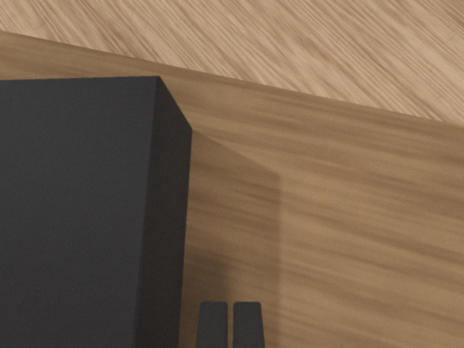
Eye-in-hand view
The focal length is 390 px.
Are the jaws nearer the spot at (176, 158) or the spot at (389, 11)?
The spot at (176, 158).
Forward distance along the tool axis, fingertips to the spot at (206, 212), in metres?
0.063 metres.
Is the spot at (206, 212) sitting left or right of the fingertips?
Left.
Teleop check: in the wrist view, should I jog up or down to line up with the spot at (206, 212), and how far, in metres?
Up: 0.009 metres.
